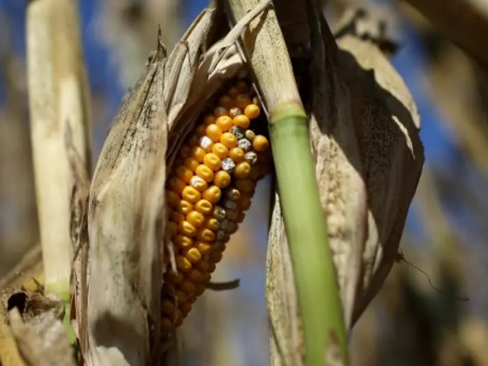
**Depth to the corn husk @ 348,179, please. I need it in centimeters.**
Approximately 53.2 centimeters

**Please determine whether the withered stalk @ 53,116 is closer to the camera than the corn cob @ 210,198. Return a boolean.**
False

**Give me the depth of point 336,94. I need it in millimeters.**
Approximately 562 millimeters

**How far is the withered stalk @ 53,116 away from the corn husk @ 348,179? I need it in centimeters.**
Approximately 24.1 centimeters

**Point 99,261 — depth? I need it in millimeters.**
Approximately 539 millimeters

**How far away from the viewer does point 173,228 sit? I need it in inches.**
Approximately 22.0 inches

